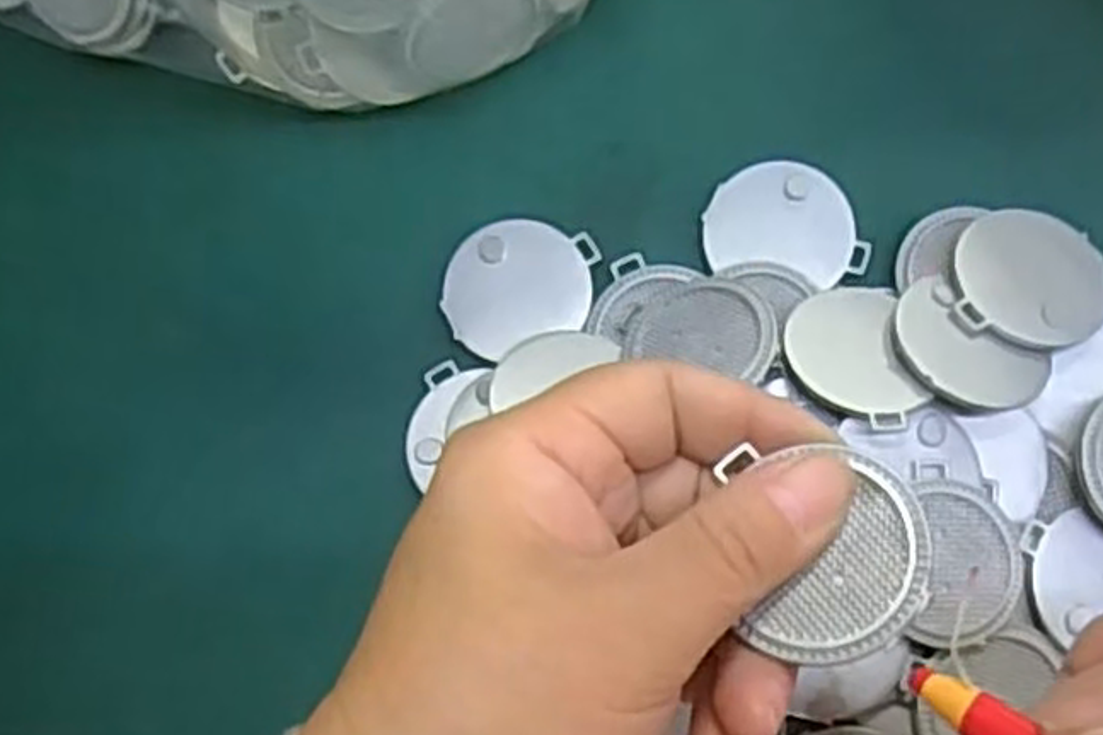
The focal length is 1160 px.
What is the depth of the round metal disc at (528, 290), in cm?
31.9
